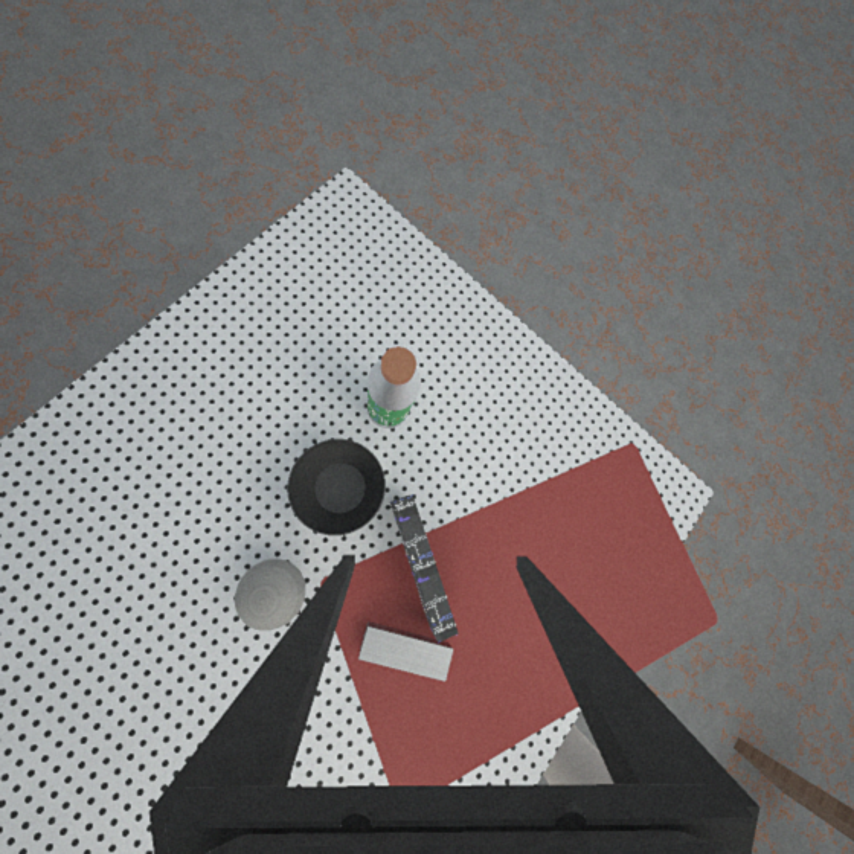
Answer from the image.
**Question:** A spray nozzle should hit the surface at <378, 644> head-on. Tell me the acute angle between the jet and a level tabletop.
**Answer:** 90 degrees

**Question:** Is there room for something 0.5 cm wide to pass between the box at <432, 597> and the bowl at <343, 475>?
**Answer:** Yes

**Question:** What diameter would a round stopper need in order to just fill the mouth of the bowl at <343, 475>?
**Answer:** 9.7 cm

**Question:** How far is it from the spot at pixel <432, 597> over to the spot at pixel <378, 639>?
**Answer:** 7.9 cm

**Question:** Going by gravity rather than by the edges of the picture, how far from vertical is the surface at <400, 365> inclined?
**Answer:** 90 degrees

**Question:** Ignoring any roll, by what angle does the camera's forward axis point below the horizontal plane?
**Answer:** 76 degrees

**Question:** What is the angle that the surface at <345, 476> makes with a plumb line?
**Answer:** 90 degrees

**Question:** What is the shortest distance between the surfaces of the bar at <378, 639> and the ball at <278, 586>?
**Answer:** 7.3 cm

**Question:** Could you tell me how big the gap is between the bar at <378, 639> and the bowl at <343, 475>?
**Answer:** 10.4 cm

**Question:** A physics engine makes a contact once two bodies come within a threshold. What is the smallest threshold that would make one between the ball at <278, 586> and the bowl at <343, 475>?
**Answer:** 4.2 cm

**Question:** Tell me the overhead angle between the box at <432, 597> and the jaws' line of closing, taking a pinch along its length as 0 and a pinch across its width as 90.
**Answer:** 70 degrees

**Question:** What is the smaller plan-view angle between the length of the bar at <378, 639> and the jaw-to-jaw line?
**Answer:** 16 degrees

